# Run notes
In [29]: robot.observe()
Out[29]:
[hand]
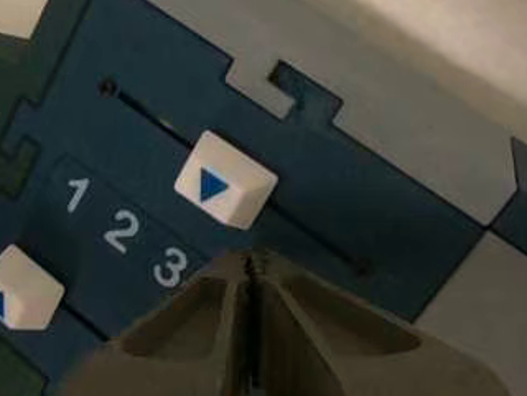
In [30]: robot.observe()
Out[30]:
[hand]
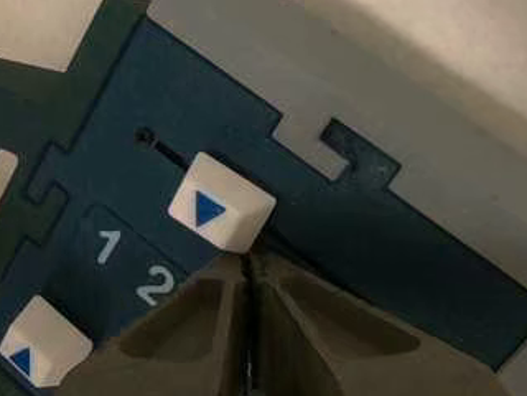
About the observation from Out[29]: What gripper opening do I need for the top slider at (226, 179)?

19 mm

